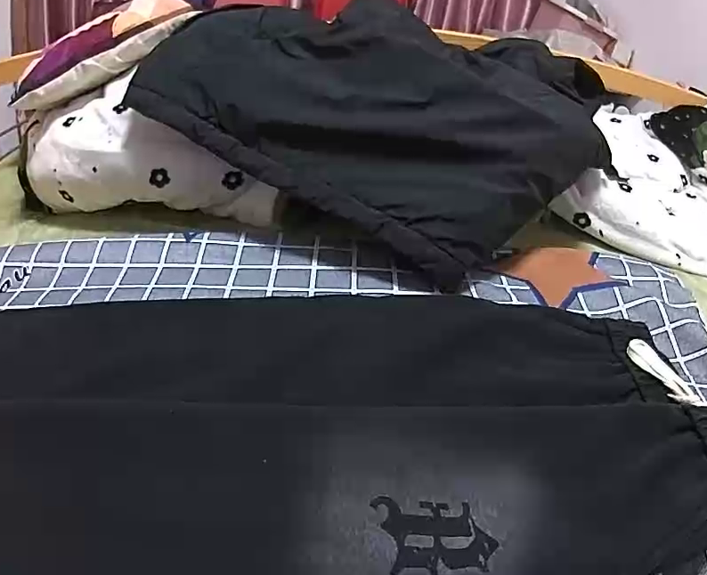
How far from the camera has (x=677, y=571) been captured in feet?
0.918

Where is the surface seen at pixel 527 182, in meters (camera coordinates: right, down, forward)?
(0.187, -0.123, 0.582)

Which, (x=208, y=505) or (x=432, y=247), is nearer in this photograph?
(x=208, y=505)

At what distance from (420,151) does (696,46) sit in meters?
1.661

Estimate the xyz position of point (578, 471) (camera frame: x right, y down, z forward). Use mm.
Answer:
(148, 114, 323)

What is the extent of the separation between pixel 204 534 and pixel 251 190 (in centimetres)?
48.5

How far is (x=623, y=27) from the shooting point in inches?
77.88

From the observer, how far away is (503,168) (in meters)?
0.577

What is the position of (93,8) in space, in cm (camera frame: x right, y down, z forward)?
(-109.5, -129.7, 200.1)

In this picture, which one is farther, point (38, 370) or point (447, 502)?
point (38, 370)

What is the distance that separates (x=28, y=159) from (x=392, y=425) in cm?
69.9

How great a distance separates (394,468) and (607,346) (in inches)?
10.63

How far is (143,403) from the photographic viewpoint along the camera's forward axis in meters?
0.331

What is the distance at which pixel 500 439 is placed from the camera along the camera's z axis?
0.345 metres

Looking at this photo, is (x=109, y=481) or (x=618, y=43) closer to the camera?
(x=109, y=481)

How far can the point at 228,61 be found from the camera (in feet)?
2.000

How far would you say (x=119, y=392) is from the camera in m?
0.395

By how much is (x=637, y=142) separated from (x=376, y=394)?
0.908 metres

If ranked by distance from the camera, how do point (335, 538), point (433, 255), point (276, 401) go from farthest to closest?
point (433, 255)
point (276, 401)
point (335, 538)

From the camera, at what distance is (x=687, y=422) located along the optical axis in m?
0.347

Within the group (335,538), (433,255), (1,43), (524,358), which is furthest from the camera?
(1,43)

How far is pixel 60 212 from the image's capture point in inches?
29.84

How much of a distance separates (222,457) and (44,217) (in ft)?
2.141
